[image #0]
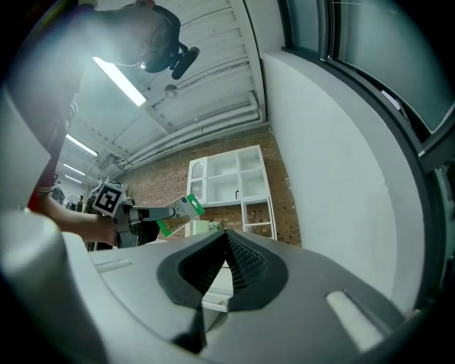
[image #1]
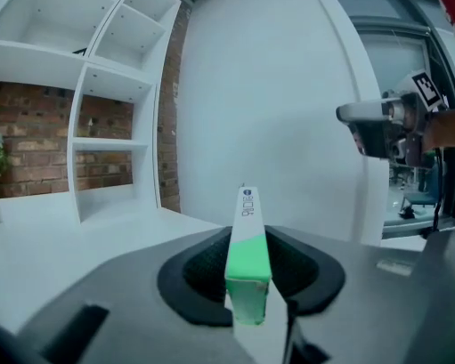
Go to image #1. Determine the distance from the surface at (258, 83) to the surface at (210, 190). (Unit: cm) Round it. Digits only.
62
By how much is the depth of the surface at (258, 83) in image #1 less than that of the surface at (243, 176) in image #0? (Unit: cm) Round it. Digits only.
77
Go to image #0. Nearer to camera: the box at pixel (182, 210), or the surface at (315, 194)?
box at pixel (182, 210)
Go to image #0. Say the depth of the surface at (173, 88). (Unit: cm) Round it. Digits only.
100
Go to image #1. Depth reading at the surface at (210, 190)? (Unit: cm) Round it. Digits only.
78
